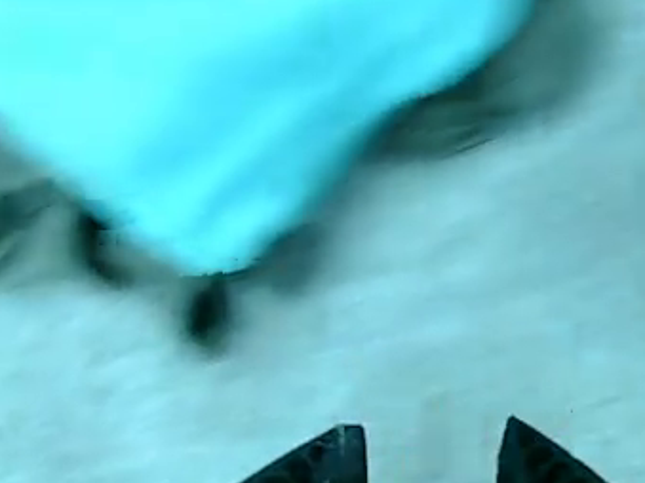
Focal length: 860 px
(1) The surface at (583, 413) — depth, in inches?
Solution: ~8.4 in.
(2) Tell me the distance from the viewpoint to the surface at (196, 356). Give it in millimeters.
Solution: ~217 mm.
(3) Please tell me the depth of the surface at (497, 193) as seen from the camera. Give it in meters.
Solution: ~0.201 m.
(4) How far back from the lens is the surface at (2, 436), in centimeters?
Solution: ~22.7 cm.
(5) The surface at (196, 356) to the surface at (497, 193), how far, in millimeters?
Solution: ~84 mm.
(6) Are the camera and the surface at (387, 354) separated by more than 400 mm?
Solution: No.
